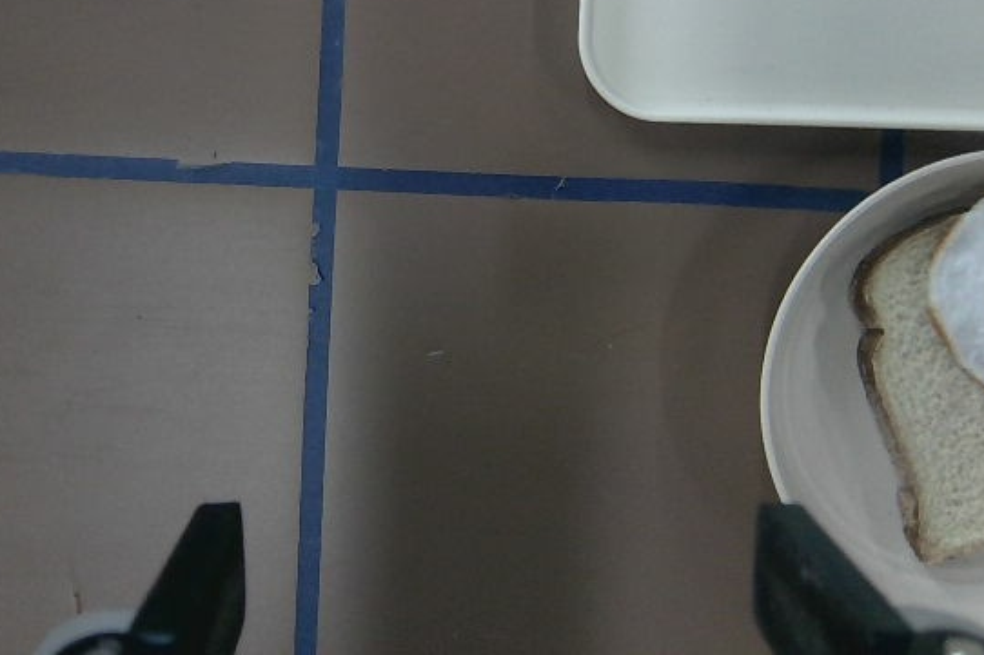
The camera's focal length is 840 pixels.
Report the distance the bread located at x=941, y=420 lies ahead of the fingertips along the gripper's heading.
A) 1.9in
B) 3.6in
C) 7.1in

C

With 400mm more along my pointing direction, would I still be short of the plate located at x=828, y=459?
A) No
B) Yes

A

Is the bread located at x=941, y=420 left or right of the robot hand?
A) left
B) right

B

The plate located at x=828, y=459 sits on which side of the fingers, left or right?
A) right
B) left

A

